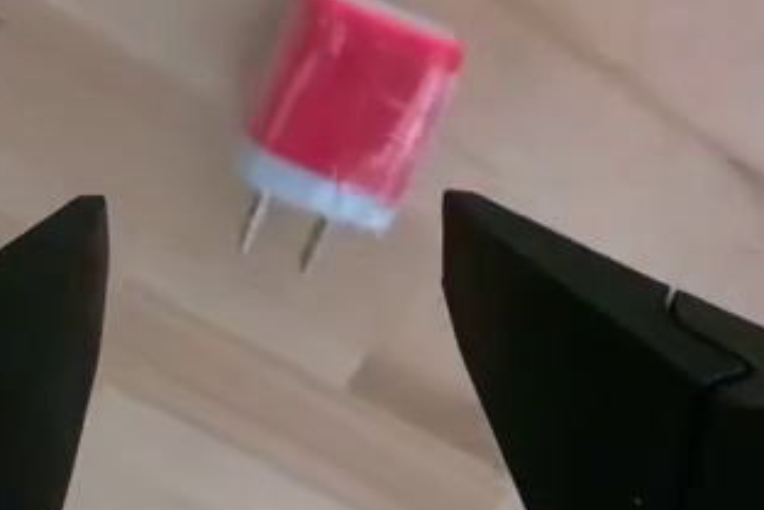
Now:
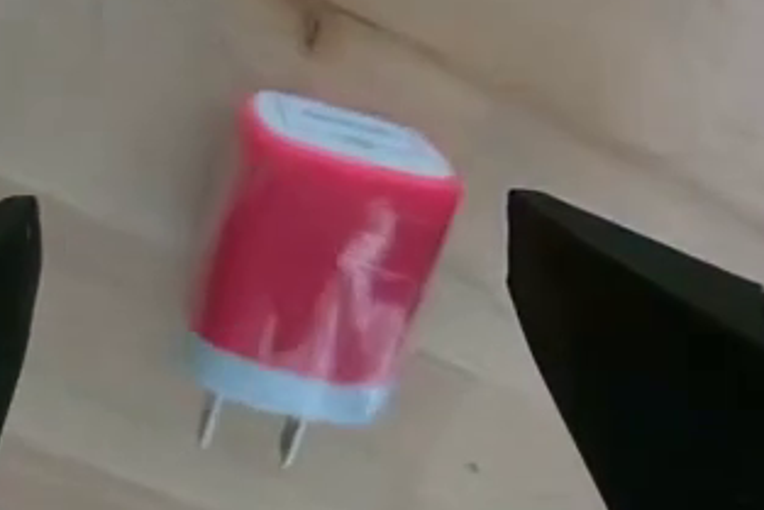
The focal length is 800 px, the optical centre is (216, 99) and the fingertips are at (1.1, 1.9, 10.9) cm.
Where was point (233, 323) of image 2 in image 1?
[282, 135]
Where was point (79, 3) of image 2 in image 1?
out of view
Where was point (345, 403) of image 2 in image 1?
[367, 210]
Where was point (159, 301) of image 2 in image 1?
[212, 124]
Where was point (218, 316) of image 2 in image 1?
[271, 128]
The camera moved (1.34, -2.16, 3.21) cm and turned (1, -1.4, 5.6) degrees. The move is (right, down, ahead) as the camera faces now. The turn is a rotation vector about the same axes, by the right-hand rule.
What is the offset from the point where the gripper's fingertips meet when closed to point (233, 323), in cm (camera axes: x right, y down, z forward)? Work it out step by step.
Match in image 1: (282, 135)
Lens distortion: small
Corrected for the turn = (282, 135) rotated by (-1, 1.4, -5.6) degrees = (306, 141)
Shift in y = 141 − 323 = -182 px
Pixels from centre = 141 − 99 = 42 px
Depth = (focal length × move down − pixels from centre × move ahead) ÷ shift = (800 × (-2.16) − 42 × 3.21) ÷ (-182) = (-1728 − 134.82) ÷ (-182) = -1862.82 ÷ (-182) = 10.2 cm
Right of the camera = (x − centre x) × depth ÷ focal length = (233 − 216) × 10.2 ÷ 800 = 0.2 cm
Down from the camera = (y − centre y) × depth ÷ focal length = (323 − 99) × 10.2 ÷ 800 = 2.9 cm
From the fingertips = (right, down, depth) − fingertips = (0.2, 2.9, 10.2) − (1.1, 1.9, 10.9) = (-0.9, 1.0, -0.7) cm
If I closed now, would that point be between the fingertips? yes
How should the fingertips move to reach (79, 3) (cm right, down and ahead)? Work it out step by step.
Match in image 1: out of view, so can't triangulate
Depth by eye ≈ 12.2 cm
Right of the camera = (x − centre x) × depth ÷ focal length = (79 − 216) × 12.2 ÷ 800 = -2.1 cm
Down from the camera = (y − centre y) × depth ÷ focal length = (3 − 99) × 12.2 ÷ 800 = -1.5 cm
From the fingertips = (right, down, depth) − fingertips = (-2.1, -1.5, 12.2) − (1.1, 1.9, 10.9) = (-3.2, -3.4, 1.3) cm
If I closed now, would that point be between the fingertips? no
